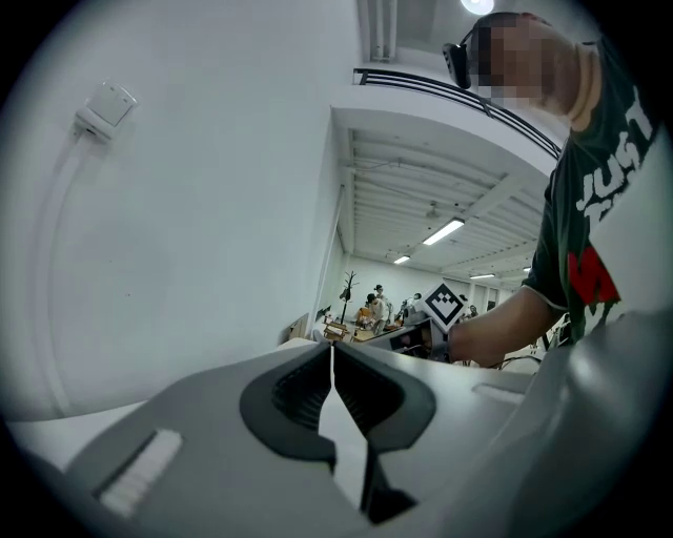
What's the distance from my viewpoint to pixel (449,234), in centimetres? Somewhere near 293.4 cm.
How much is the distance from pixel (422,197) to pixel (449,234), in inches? Close to 56.9 in.
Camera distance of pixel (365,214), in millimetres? It's 3117 mm away.
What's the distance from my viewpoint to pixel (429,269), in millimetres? 4859 mm.
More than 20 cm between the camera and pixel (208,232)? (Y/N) Y
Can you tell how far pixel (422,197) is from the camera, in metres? Close to 2.099 m.
